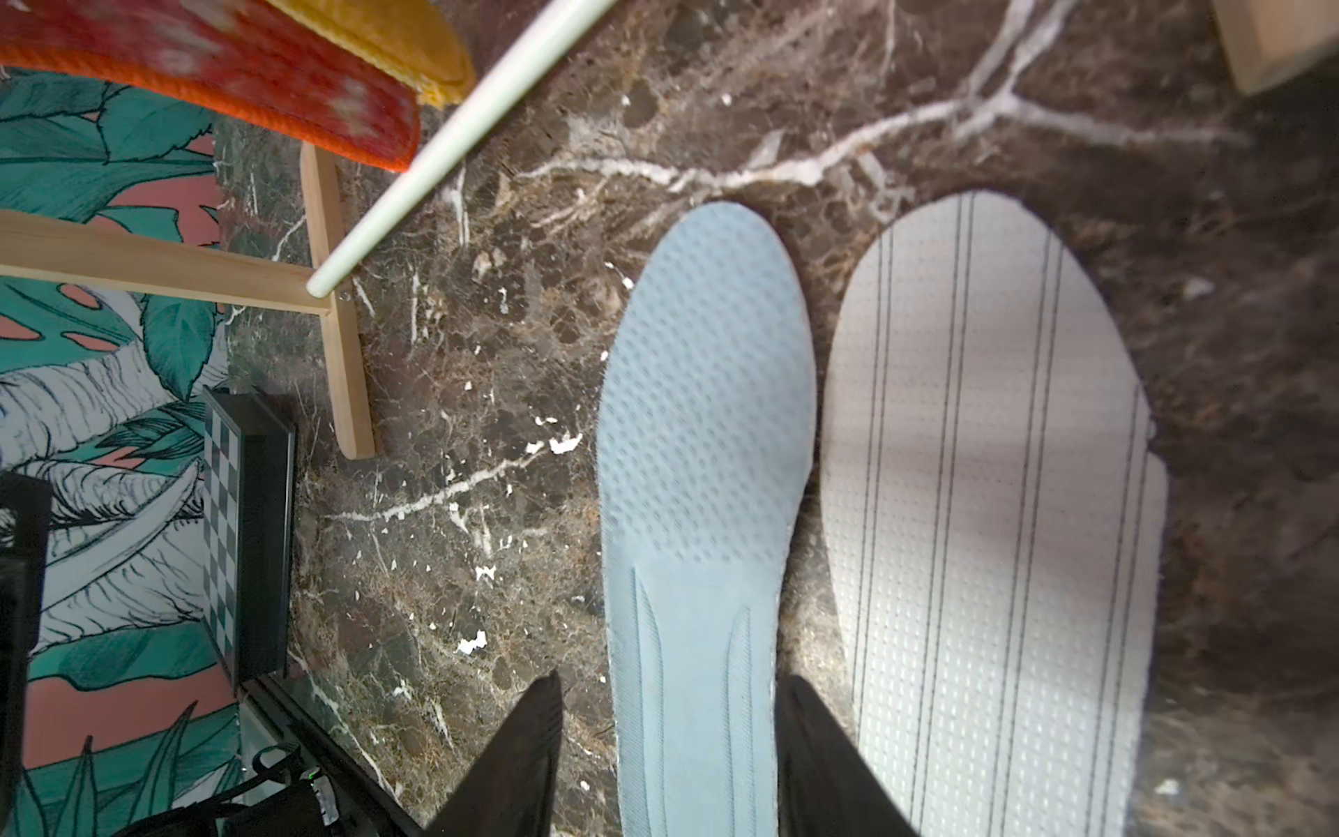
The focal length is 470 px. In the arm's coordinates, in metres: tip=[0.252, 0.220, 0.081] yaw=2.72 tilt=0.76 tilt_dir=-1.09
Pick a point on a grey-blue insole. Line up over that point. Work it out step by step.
Grey-blue insole: at (704, 443)
Where the gripper would land: (797, 593)
Offset right in the image ≈ -0.031 m
Offset up in the image ≈ 0.045 m
Image right, in the arm's axes = (cos(yaw), sin(yaw)) = (cos(2.72), sin(2.72)) = (-0.912, 0.409)
Image up, in the arm's axes = (-sin(yaw), cos(yaw)) = (-0.409, -0.912)
Move = offset right · image right + offset up · image up = -0.031 · (-0.912, 0.409) + 0.045 · (-0.409, -0.912) = (0.010, -0.054) m
New position = tip + move = (0.252, 0.220) + (0.010, -0.054) = (0.262, 0.166) m
Length of the move = √(0.010² + (-0.054)²) = 0.055 m
Lined up before moving (within 0.02 m)? 0.055 ≥ 0.02, so no
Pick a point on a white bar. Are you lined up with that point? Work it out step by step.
White bar: at (476, 123)
Where the gripper would land: (797, 593)
Offset right in the image ≈ -0.134 m
Offset up in the image ≈ 0.172 m
Image right, in the arm's axes = (cos(yaw), sin(yaw)) = (cos(2.72), sin(2.72)) = (-0.912, 0.409)
Image up, in the arm's axes = (-sin(yaw), cos(yaw)) = (-0.409, -0.912)
Move = offset right · image right + offset up · image up = -0.134 · (-0.912, 0.409) + 0.172 · (-0.409, -0.912) = (0.052, -0.212) m
New position = tip + move = (0.252, 0.220) + (0.052, -0.212) = (0.304, 0.008) m
Length of the move = √(0.052² + (-0.212)²) = 0.218 m
Lined up (within 0.02 m)? 0.218 ≥ 0.02, so no
